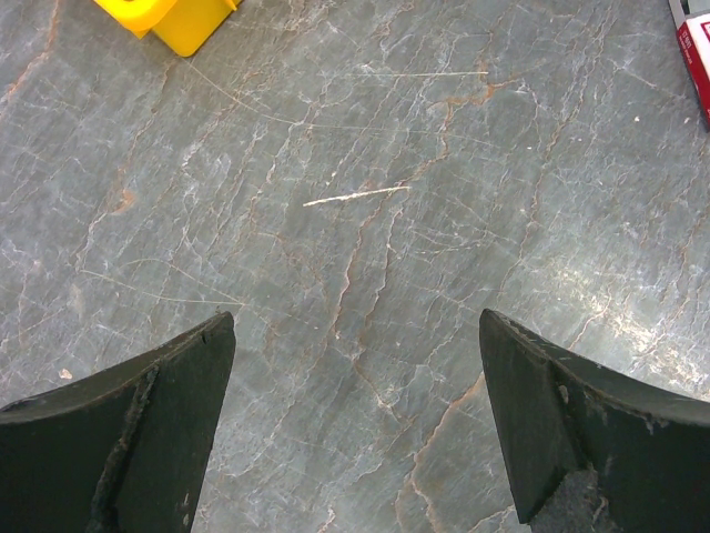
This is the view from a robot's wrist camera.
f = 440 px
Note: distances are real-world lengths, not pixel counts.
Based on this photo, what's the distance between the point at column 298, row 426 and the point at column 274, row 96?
Approximately 21.9 centimeters.

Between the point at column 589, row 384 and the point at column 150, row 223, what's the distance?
About 29.5 centimeters, straight-line.

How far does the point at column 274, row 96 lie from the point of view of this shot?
The depth is 30.0 centimeters.

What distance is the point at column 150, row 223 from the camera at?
Roughly 30.2 centimeters from the viewpoint.

